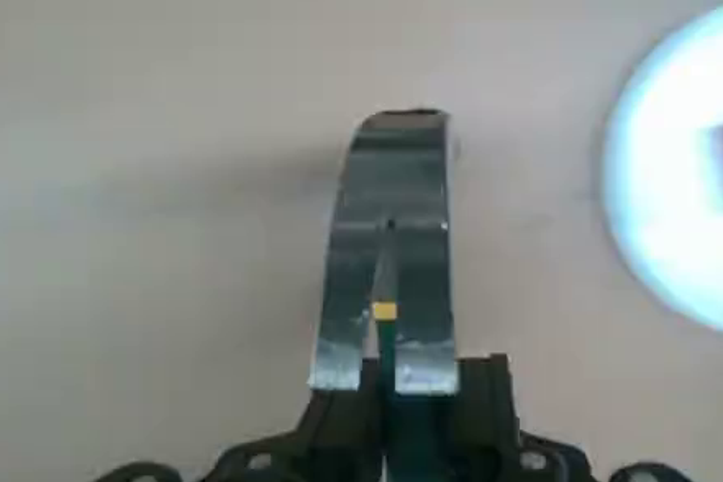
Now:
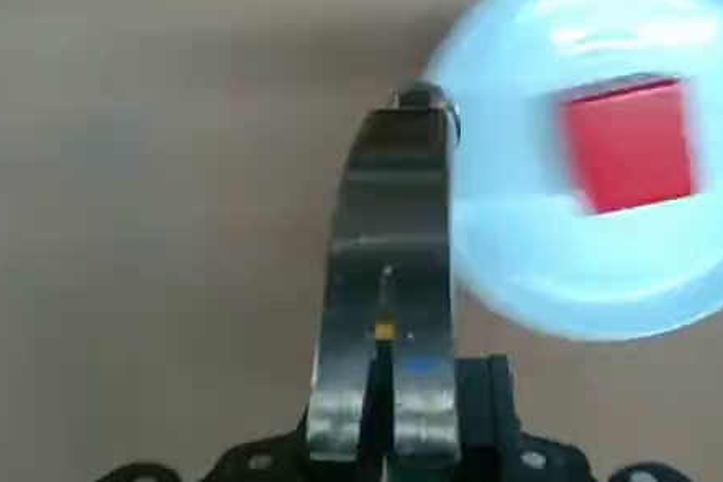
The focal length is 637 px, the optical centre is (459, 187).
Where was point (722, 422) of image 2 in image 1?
out of view
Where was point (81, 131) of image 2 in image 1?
[306, 189]
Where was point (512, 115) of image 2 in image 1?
[692, 146]
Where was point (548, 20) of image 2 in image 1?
[718, 65]
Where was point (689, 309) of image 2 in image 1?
out of view
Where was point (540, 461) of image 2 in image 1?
on the gripper
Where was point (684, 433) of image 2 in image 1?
out of view
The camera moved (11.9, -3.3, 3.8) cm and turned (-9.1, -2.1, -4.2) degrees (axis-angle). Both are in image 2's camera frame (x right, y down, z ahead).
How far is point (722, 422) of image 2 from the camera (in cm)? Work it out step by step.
In image 1: out of view, so can't triangulate
Depth ≈ 33.8 cm
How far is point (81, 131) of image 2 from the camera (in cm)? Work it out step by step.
In image 1: (306, 189)
Lens distortion: small
Without the rotation = (306, 189) rotated by (9.1, 2.1, 4.2) degrees = (333, 77)
Disparity in x = 333 - 81 = 252 px
Pixels from centre = 333 - 459 = -126 px
Depth = (focal length * move right - pixels from centre * move ahead) / disparity = (637 * 11.9 - (-126) * 3.8) / 252 = (7580.3 - (-478.8)) / 252 = 8059.1 / 252 = 32.0 cm
